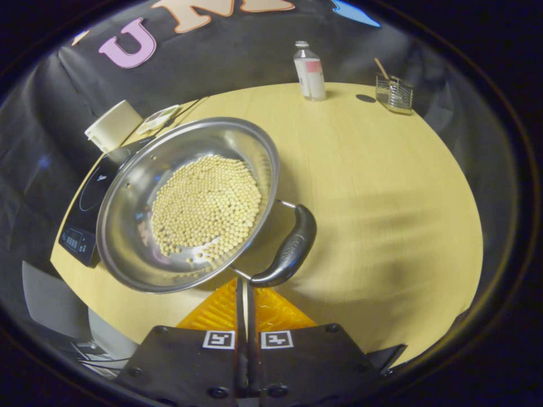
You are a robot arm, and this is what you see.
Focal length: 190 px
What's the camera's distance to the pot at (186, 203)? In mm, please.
I'd estimate 242 mm.
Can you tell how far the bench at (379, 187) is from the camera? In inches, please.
8.6 in, roughly.
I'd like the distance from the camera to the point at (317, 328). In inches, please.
2.5 in, roughly.
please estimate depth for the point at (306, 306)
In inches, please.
Roughly 6.2 in.
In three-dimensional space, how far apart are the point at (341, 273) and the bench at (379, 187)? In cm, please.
Estimated: 14.0 cm.
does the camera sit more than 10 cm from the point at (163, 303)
yes
